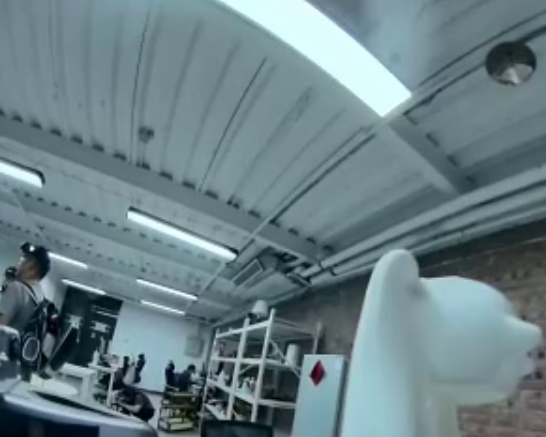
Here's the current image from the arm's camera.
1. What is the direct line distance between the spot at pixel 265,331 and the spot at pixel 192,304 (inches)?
About 86.5 in, straight-line.
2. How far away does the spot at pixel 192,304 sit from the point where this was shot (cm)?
Around 479.4 cm.
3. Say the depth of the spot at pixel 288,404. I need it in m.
The depth is 2.420 m.
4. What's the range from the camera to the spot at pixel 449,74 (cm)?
About 127.7 cm.
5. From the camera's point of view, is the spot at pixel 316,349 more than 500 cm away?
no
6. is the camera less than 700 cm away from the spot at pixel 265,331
yes
